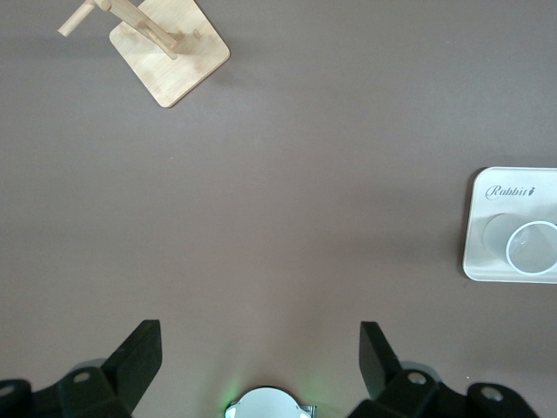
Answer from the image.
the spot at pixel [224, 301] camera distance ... 70 centimeters.
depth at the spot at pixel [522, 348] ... 69 centimeters.
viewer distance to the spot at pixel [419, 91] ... 60 centimeters.
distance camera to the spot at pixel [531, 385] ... 70 centimeters.
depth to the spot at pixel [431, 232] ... 65 centimeters.
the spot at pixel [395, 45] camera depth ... 58 centimeters.
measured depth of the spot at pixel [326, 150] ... 63 centimeters.
